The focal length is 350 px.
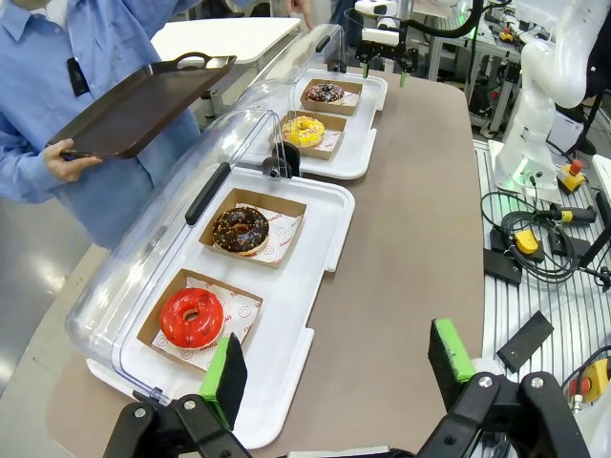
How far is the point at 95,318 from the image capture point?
0.961ft

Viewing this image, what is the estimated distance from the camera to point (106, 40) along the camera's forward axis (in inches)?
18.75

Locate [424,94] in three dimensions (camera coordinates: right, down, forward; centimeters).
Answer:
(34.2, -39.8, 89.9)

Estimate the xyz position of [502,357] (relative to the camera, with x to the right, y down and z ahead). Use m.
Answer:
(0.382, 0.239, 0.564)

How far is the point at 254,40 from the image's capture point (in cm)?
119.3

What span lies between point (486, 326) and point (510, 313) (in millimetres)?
71

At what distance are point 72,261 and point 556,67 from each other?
208.5 cm

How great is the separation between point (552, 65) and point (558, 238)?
436mm

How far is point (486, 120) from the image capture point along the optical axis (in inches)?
93.52

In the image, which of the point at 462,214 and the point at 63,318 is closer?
the point at 462,214

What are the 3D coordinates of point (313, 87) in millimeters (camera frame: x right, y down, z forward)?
(22, -371, 825)

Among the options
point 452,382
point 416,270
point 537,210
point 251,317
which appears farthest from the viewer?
point 537,210

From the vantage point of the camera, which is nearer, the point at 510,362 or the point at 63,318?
the point at 510,362

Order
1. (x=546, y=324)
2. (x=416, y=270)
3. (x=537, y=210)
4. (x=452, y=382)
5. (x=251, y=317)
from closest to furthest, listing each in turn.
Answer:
(x=452, y=382) < (x=251, y=317) < (x=416, y=270) < (x=546, y=324) < (x=537, y=210)

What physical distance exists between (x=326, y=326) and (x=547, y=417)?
42.1 centimetres

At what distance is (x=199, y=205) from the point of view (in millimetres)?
349

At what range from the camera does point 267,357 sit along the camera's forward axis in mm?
440

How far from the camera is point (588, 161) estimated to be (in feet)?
7.111

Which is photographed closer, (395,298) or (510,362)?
(395,298)

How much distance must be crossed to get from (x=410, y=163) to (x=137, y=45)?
1.987ft

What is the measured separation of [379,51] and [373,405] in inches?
25.91

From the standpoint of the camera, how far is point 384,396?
1.355 ft

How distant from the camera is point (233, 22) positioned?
1.384 metres
